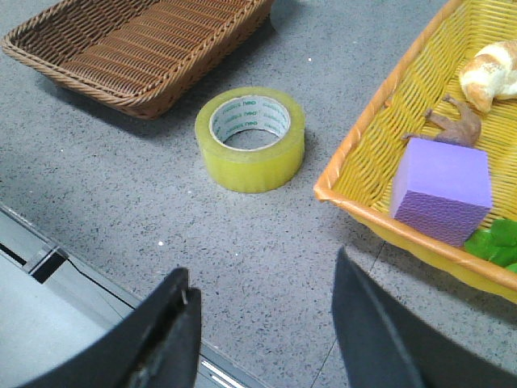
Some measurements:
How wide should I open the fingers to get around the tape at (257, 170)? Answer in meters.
0.10
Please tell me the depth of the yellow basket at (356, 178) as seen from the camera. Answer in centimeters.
34
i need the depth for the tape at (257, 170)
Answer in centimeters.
38
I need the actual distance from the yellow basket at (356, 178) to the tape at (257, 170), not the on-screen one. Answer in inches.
4
